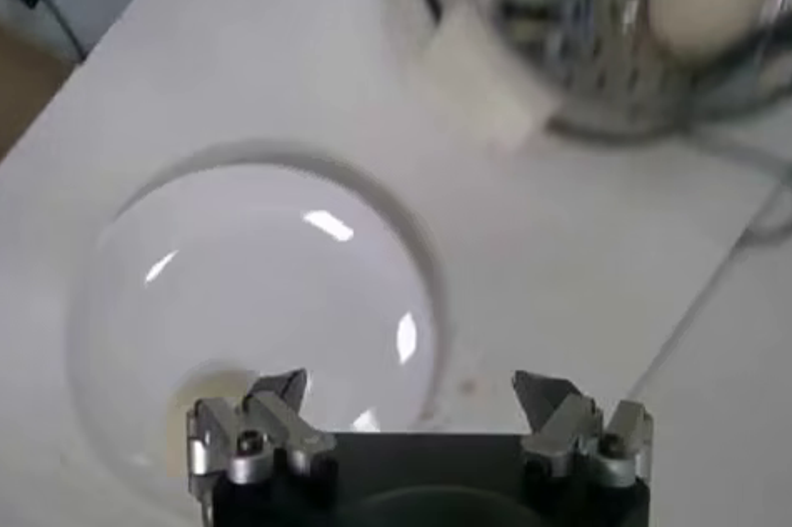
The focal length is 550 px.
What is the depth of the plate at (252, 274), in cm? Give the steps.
True span ≈ 30.5 cm
Edge pixels: (74, 392), (412, 255)
Span in the image = √((412 - 74)² + (392 - 255)²) = 365 px
Distance = focal length × true span / span in the image = 550 × 30.5 / 365 = 46.0 cm
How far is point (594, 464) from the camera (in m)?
0.149
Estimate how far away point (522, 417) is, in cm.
54.6
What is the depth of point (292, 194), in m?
0.475
